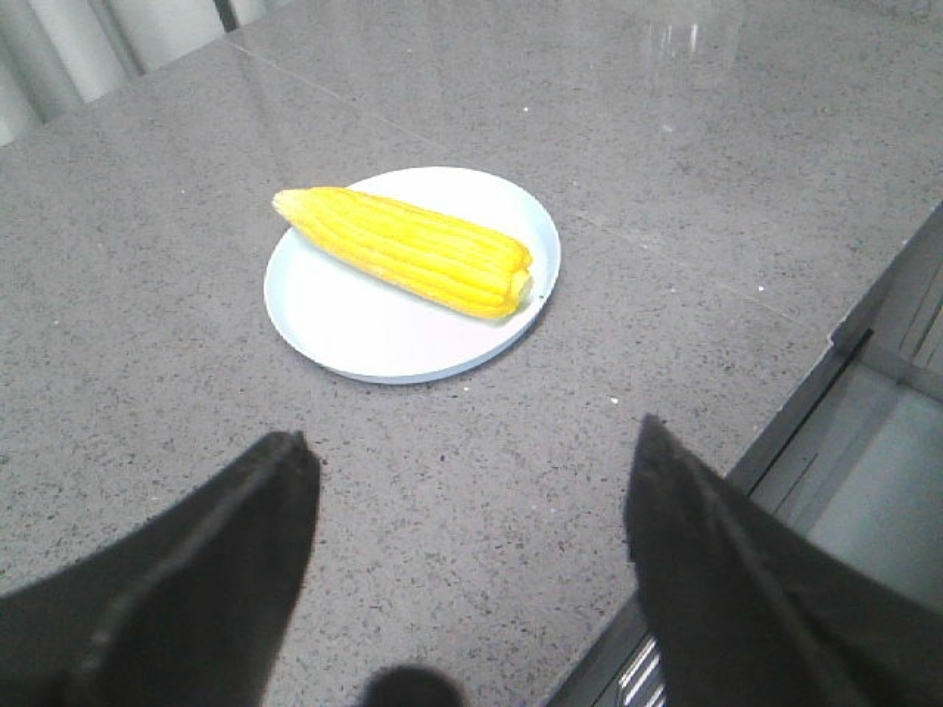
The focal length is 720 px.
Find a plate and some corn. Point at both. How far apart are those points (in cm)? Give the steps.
Plate: pixel (361, 327), depth ≈ 43.1 cm
Corn: pixel (450, 261), depth ≈ 40.5 cm
Offset in the image plane ≈ 6.5 cm
Depth offset = 43.1 - 40.5 = 2.6 cm
Distance = √(offset in the image plane² + depth offset²) = √(6.5² + 2.6²) = 7.0 cm
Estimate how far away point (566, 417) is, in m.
0.38
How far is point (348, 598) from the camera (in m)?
0.33
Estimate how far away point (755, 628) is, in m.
0.08
